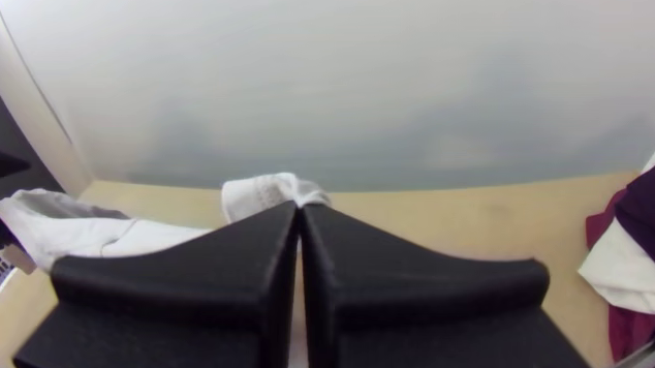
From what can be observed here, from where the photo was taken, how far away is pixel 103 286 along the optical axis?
38 mm

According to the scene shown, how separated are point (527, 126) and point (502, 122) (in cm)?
4.3

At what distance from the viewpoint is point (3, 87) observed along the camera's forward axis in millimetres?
1011

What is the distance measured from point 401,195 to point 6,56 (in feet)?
4.535

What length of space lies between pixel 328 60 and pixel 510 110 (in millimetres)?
287

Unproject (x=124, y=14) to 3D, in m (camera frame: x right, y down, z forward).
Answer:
(-0.396, -0.314, 0.550)

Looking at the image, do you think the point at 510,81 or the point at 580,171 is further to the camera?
the point at 580,171

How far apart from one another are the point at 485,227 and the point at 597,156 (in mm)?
294

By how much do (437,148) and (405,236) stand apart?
7.96 inches

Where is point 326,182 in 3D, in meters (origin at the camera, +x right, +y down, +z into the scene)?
(-0.001, -0.003, 0.693)

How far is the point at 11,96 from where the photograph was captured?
3.348ft

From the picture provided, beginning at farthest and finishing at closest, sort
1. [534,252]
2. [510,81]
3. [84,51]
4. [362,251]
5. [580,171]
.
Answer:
[84,51] > [580,171] > [510,81] > [534,252] > [362,251]

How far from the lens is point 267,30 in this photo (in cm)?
49.5

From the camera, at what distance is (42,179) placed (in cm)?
134.3

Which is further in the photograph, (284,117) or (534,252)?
(284,117)

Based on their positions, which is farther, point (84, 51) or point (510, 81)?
point (84, 51)

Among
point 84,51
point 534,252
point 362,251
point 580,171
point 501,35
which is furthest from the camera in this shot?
point 84,51

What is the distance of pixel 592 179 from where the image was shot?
0.362 m

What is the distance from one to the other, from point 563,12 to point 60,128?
1.408 metres

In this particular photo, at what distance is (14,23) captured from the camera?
2.259ft

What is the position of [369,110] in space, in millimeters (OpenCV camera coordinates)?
(66, -115, 547)

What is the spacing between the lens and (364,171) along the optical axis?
64.3cm

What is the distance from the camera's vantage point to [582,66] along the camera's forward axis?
38.3 cm
